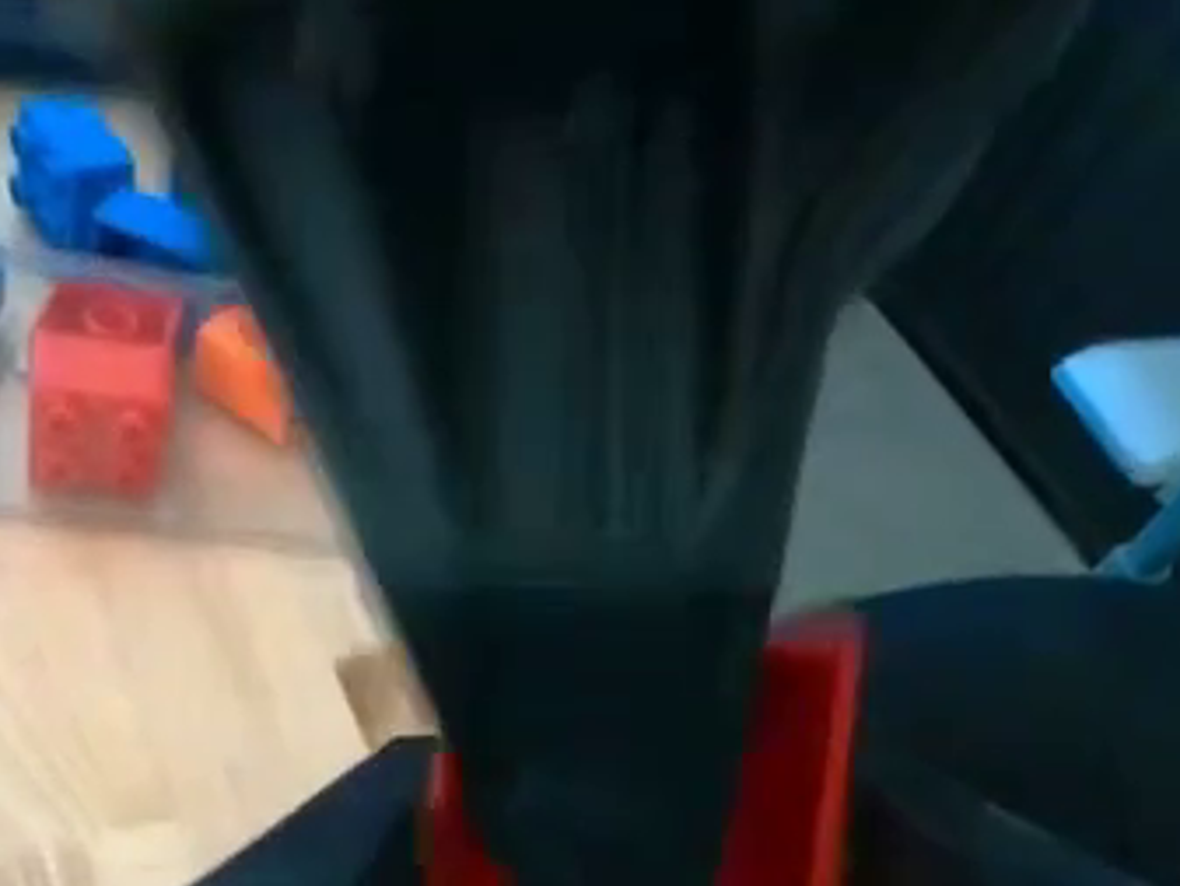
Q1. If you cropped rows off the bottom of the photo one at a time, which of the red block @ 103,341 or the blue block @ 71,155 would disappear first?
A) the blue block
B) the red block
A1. B) the red block

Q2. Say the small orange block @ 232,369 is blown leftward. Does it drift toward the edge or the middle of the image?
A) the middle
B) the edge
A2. B) the edge

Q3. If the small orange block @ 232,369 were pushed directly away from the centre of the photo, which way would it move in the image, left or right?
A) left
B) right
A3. A) left

